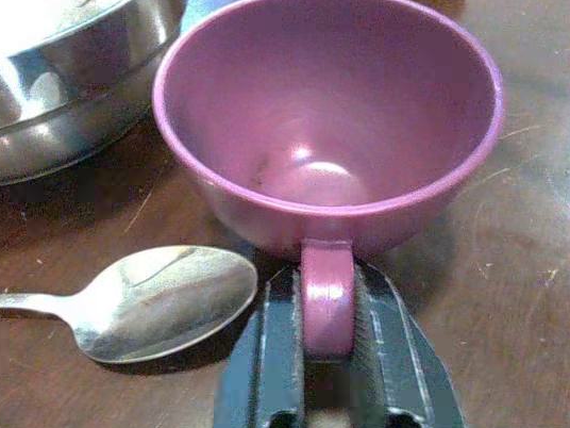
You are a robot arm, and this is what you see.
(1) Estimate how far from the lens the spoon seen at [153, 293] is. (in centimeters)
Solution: Close to 15.1 centimeters.
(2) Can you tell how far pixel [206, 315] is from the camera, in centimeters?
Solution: Pixel [206, 315] sits about 14.3 centimeters away.
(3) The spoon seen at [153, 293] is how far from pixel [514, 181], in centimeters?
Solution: Approximately 15.6 centimeters.
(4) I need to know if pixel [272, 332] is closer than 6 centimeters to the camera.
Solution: no
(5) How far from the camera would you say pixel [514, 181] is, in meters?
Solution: About 0.187 meters.
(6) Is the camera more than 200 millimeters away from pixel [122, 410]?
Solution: no
